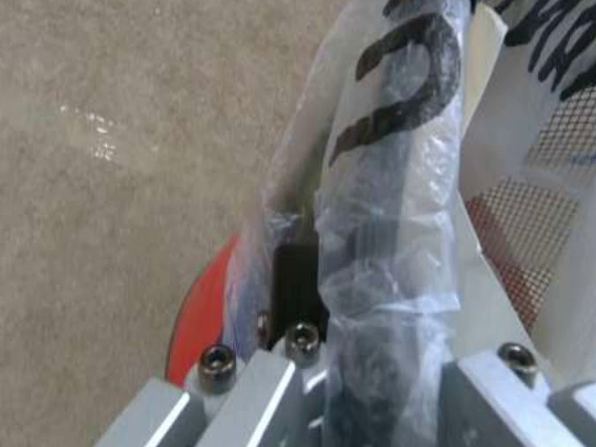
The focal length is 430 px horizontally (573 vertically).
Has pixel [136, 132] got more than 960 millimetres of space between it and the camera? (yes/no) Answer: no
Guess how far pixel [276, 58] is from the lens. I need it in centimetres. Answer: Pixel [276, 58] sits about 63.6 centimetres away.
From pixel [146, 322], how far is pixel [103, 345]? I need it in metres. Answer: About 0.044 metres apart.
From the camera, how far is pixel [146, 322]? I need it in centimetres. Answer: It's 44.1 centimetres away.
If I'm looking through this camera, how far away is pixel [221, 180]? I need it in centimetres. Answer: 52.9 centimetres or so.
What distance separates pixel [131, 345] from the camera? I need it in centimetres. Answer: Estimated at 42.8 centimetres.
